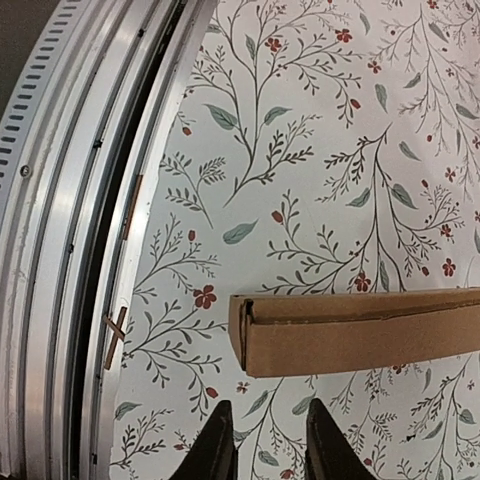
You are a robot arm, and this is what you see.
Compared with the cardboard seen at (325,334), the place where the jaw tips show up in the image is lower.
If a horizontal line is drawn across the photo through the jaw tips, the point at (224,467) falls below it.
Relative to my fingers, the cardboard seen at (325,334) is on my right.
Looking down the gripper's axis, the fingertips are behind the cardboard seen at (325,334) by 1.3 in.
